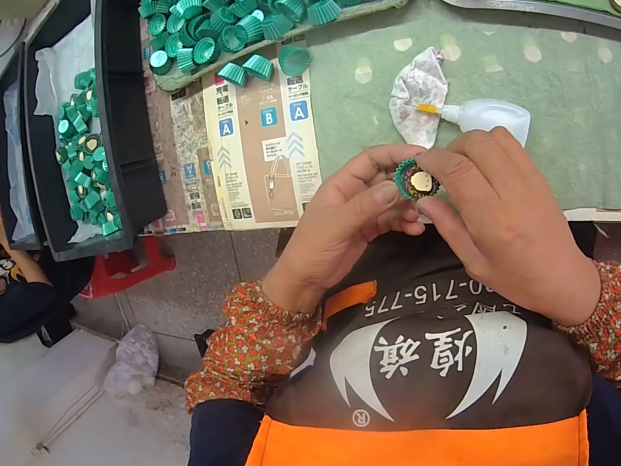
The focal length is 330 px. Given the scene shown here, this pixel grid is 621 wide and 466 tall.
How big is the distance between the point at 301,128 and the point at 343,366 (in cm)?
23.5

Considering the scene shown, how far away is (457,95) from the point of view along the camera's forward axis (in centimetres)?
26.2

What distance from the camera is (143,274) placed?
4.353ft

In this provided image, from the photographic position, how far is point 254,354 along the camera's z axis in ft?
1.066

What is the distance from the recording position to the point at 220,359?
0.348 m

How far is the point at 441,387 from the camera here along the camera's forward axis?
0.212m

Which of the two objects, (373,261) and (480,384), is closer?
(480,384)

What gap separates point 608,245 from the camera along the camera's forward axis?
80.9 centimetres

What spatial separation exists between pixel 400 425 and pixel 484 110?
10.49 inches

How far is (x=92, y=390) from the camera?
4.806 feet

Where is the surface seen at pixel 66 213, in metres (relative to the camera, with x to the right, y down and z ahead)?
(-0.479, -0.043, 0.507)

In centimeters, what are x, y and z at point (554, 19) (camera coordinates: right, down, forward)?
(21.9, -20.9, 19.4)

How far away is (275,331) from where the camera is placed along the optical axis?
31.6cm

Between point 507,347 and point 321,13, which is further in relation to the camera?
point 321,13

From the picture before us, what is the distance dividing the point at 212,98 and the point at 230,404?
0.348 meters

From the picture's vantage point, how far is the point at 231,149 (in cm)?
36.9

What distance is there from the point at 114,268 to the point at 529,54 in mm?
2047

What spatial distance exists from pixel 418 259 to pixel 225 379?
25.8 centimetres

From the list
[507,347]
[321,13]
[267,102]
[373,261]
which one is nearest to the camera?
[507,347]

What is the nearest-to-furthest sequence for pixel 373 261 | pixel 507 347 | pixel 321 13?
pixel 507 347 < pixel 321 13 < pixel 373 261

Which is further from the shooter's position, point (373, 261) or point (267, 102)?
point (373, 261)

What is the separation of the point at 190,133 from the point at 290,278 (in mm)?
242

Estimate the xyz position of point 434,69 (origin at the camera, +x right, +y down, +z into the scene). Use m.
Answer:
(0.107, -0.150, 0.254)
